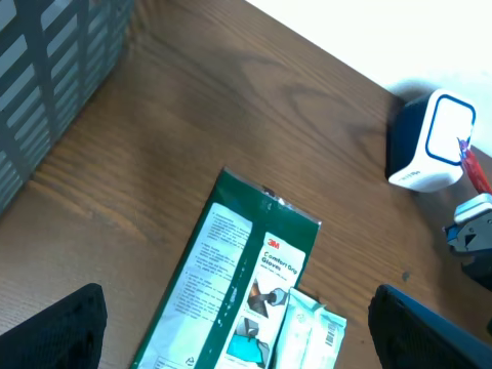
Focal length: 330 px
Scanning the photo from right to left, which object comes up first: the barcode seen at (x=331, y=326) or the package seen at (x=219, y=313)?
The barcode
Would pulling the barcode seen at (x=331, y=326) to the left bring it closer to the centre of the photo?
Yes
